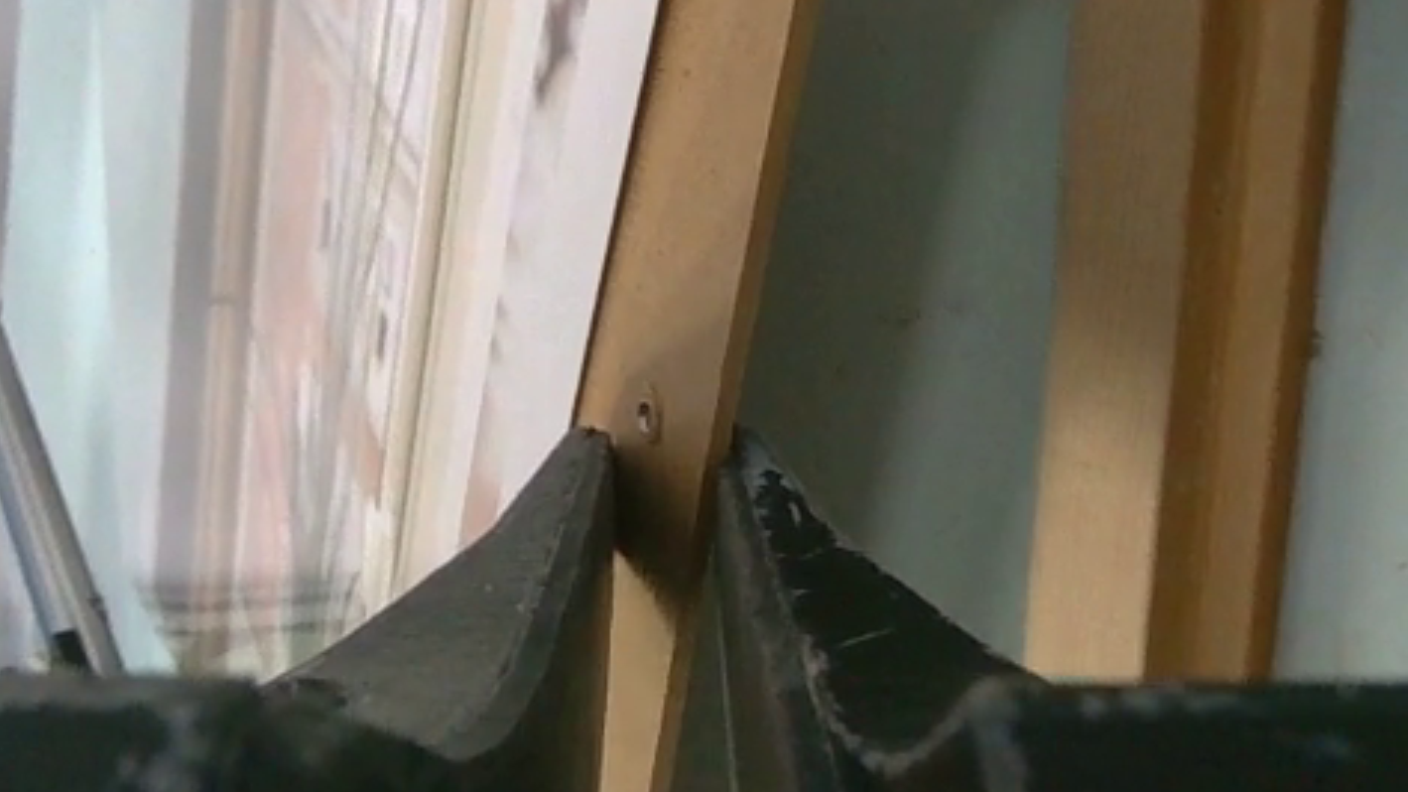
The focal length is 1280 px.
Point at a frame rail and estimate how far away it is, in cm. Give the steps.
Pixel: (1198, 117)
Endpoints: (1065, 115), (1332, 137)
Span in pixels = √((1332 − 1065)² + (137 − 115)²) = 268 px
Actual span ≈ 2.8 cm
Distance from the camera = focal length × actual span / span in pixels = 1280 × 2.8 / 268 = 13.4 cm
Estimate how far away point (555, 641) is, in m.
0.09
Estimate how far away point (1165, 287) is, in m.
0.14
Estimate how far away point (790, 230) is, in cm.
19.4
